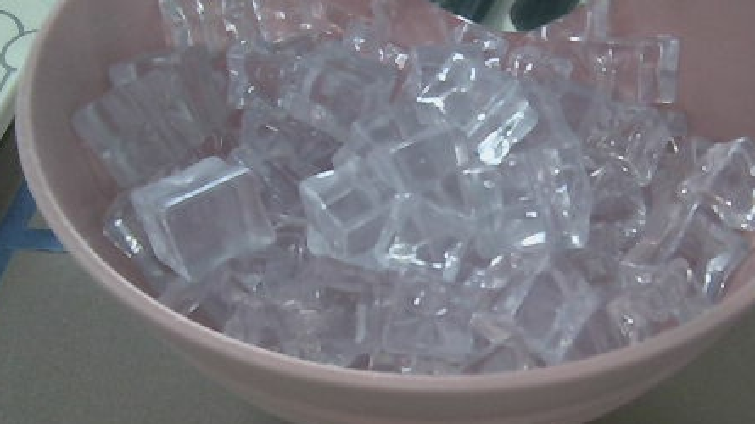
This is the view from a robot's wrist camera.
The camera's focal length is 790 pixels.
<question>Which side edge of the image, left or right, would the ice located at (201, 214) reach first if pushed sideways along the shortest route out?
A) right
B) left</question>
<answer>B</answer>
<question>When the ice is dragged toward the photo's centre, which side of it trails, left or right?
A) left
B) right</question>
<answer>A</answer>
